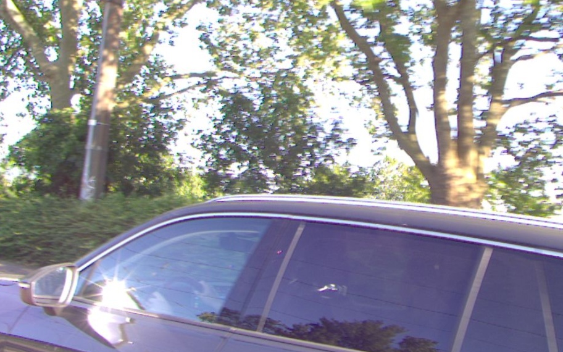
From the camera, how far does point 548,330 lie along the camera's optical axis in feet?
7.45

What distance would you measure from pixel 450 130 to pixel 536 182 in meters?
6.22

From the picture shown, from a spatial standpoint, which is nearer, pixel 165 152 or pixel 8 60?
pixel 165 152

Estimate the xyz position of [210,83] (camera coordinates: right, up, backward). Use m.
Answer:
(-2.00, 2.57, -18.72)

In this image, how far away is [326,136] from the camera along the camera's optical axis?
14.4 m

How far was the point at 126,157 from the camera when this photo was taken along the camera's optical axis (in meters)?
16.7

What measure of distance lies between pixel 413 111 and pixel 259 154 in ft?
10.9

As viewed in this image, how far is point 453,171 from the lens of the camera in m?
10.6

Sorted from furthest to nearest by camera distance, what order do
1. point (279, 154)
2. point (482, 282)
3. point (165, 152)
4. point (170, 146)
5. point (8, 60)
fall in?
point (8, 60) → point (170, 146) → point (165, 152) → point (279, 154) → point (482, 282)

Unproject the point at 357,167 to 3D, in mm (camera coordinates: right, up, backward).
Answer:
(1810, 202, -14235)

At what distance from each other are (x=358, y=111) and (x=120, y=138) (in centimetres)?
786

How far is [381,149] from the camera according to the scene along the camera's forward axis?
17450 millimetres

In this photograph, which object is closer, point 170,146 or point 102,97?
point 102,97

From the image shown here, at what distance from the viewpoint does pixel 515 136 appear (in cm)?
1208

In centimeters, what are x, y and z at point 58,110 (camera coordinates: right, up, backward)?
(-546, 152, -1620)

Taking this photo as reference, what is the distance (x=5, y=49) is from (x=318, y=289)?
23233mm

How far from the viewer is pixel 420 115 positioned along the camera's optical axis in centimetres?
1350

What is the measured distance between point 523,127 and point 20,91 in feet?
63.8

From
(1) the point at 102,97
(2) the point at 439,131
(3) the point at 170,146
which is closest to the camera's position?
(2) the point at 439,131

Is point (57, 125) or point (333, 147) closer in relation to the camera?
point (333, 147)

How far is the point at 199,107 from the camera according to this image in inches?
856

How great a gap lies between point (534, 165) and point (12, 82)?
20300 mm

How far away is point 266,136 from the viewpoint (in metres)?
13.0
